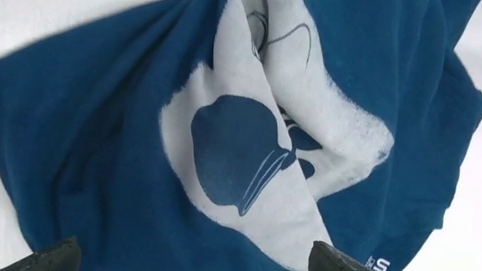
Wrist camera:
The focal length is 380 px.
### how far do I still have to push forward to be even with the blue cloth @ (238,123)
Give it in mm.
77

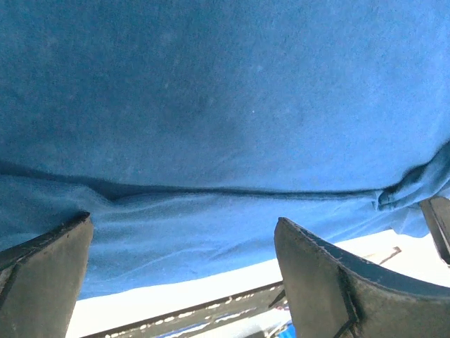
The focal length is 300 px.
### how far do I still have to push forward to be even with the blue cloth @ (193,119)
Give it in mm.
17

